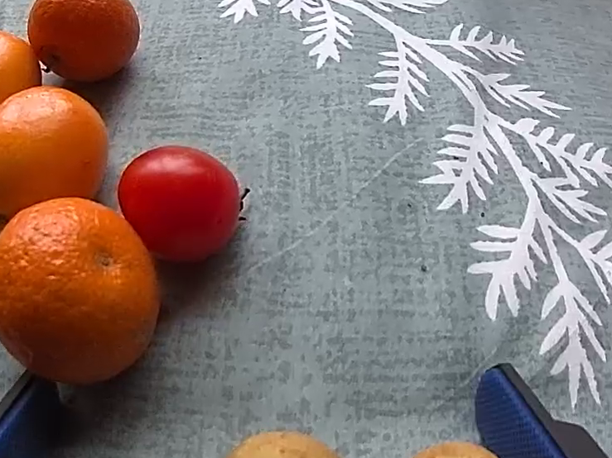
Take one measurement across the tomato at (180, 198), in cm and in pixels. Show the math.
Actual span ≈ 2.9 cm
Edges: (145, 152), (219, 250)
Span in the image = √((219 - 145)² + (250 - 152)²) = 123 px
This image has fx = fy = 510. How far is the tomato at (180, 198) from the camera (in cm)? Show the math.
Depth = focal length × actual span / span in the image = 510 × 2.9 / 123 = 12.0 cm
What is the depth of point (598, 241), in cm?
12.8
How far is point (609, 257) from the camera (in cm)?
12.5
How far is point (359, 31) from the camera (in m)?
0.18
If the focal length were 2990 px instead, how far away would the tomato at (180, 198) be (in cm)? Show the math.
Depth = focal length × actual span / span in the image = 2990 × 2.9 / 123 = 70.5 cm
